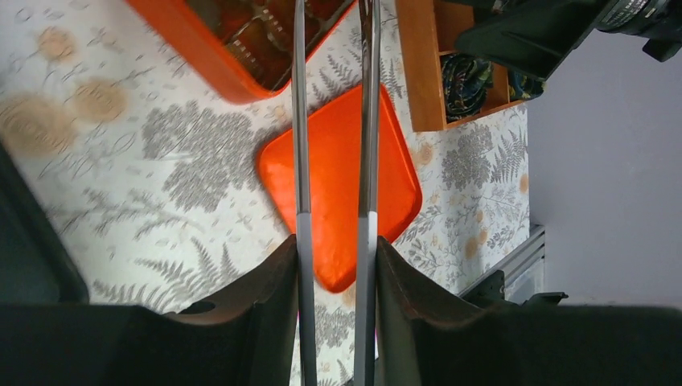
Q: which one closer to camera, the spot at pixel x=478, y=175 or the spot at pixel x=270, y=261?
A: the spot at pixel x=270, y=261
Q: how far apart the spot at pixel x=270, y=261 and the spot at pixel x=595, y=203
Round it. Say it as you would aloud.
A: seventy-nine centimetres
Q: Let me check the distance from the spot at pixel x=254, y=281 to the spot at pixel x=495, y=122. Round it. Say it as you would aloud.
A: sixty centimetres
Q: How far does the spot at pixel x=254, y=281 lie from the point of view of this shot? Round it. Say it as you would aloud.
A: nine centimetres
